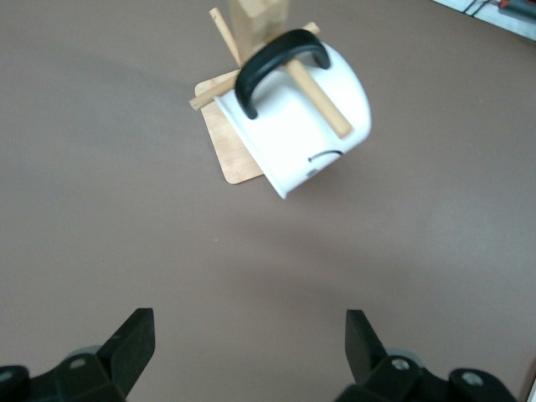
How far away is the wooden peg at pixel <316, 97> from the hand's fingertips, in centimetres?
13.1

